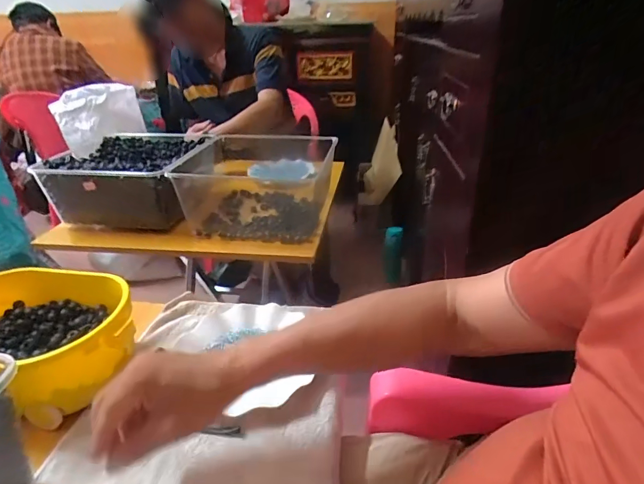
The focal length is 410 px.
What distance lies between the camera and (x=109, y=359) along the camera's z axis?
1.508ft

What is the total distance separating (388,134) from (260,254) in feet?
3.970

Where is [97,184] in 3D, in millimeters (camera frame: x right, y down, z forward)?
(-450, -114, 830)

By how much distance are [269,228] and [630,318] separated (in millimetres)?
701

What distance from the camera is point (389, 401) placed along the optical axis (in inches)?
19.08

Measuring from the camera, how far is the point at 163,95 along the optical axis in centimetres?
154.0

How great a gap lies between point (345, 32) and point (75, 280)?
4.665 ft

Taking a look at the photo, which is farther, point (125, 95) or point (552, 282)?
point (125, 95)

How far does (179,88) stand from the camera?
143.3 cm

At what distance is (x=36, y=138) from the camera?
177.6 centimetres

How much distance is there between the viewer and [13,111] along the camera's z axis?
5.565 feet

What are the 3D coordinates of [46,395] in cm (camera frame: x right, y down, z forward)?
(-28.9, 16.1, 43.5)

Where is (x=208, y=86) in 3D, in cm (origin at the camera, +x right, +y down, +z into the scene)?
(-37.5, -51.3, 136.8)

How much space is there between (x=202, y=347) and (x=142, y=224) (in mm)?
494

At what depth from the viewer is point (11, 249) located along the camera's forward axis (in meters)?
1.422

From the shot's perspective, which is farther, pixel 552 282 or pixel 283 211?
pixel 283 211

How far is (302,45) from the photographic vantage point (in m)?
1.696

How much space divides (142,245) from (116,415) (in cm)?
55.1

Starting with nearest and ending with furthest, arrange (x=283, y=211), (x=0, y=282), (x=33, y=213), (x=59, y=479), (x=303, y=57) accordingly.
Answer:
(x=59, y=479) → (x=0, y=282) → (x=283, y=211) → (x=303, y=57) → (x=33, y=213)

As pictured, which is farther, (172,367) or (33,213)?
(33,213)

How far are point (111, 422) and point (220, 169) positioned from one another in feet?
3.225

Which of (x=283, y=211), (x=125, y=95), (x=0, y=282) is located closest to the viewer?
(x=0, y=282)

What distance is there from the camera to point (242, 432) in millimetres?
442
